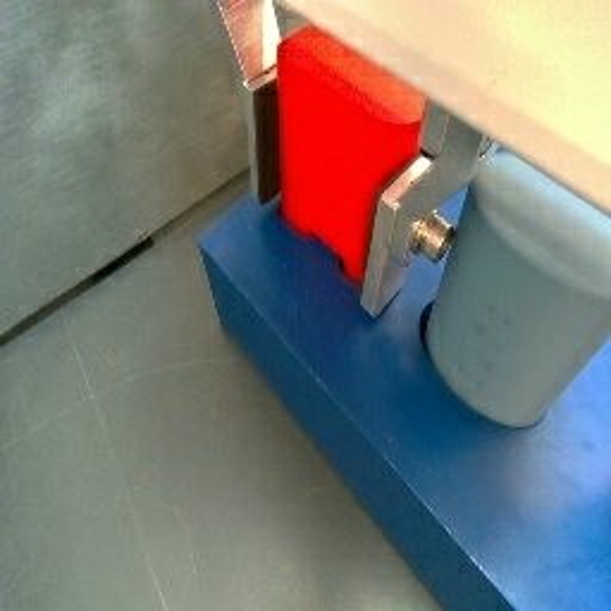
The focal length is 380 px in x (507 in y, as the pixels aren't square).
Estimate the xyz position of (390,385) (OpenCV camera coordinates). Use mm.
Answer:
(30, 19, 123)

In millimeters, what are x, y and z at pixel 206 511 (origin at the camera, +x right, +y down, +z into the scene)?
(-39, 64, 156)

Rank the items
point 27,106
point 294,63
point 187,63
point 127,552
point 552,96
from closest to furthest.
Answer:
1. point 552,96
2. point 294,63
3. point 127,552
4. point 27,106
5. point 187,63

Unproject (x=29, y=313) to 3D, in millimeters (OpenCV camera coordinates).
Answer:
(-146, 2, 201)

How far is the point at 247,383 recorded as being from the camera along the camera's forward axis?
7.22 inches

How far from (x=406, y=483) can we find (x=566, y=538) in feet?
0.14

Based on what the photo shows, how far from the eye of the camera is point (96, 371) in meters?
0.19

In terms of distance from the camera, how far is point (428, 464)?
0.11 m

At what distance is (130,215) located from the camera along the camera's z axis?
0.22m

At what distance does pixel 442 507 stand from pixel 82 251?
0.673 feet

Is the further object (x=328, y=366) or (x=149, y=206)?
(x=149, y=206)

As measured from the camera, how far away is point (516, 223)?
0.277ft

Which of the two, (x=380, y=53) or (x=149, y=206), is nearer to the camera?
(x=380, y=53)

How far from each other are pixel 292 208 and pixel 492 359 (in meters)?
0.08

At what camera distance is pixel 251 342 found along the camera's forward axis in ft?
0.55

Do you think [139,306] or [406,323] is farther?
[139,306]

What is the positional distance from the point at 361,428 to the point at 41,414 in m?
0.16

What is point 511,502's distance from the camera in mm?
106

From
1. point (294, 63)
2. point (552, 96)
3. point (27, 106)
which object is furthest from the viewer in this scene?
point (27, 106)

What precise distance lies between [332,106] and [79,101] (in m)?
0.17

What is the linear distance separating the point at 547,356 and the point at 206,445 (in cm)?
13.5

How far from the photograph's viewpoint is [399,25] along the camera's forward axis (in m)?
0.07

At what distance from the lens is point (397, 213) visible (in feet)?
0.34
